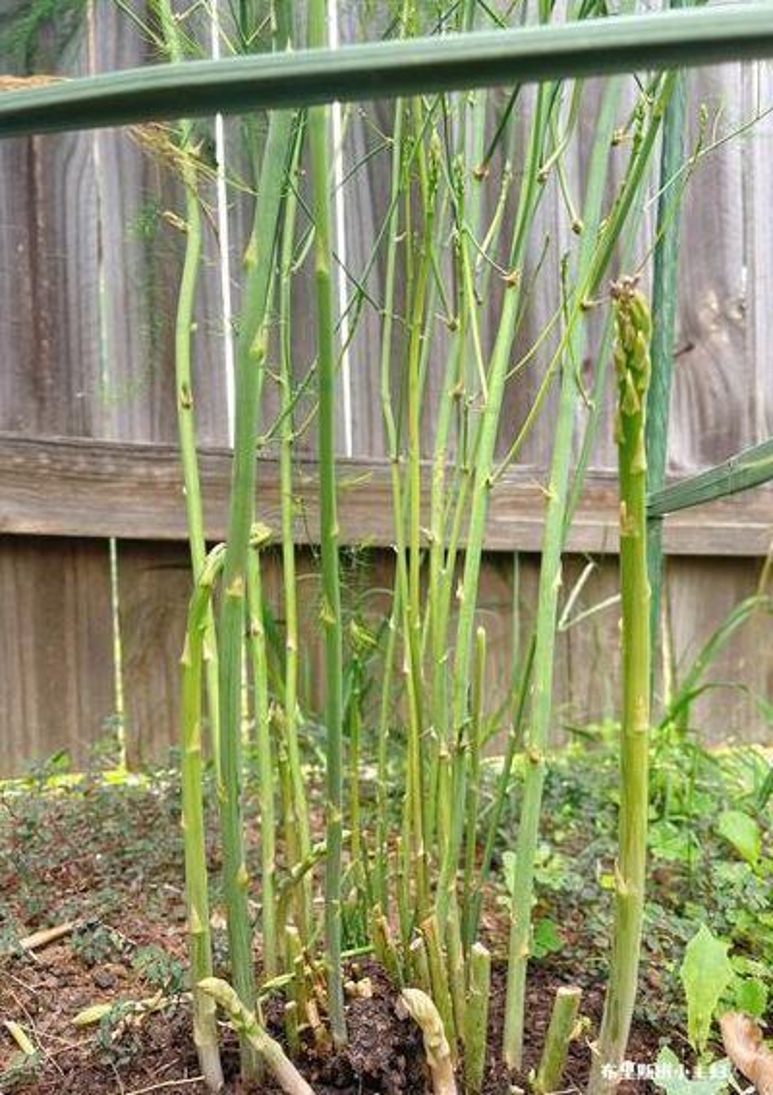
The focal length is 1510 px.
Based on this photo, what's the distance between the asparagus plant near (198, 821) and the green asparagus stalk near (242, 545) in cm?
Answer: 12.6 centimetres
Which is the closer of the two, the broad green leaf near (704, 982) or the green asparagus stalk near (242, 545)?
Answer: the green asparagus stalk
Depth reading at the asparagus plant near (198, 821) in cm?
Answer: 60.7 centimetres
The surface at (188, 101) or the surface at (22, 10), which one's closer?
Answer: the surface at (188, 101)
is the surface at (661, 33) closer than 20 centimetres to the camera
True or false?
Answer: false
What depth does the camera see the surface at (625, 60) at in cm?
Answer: 37.4 centimetres
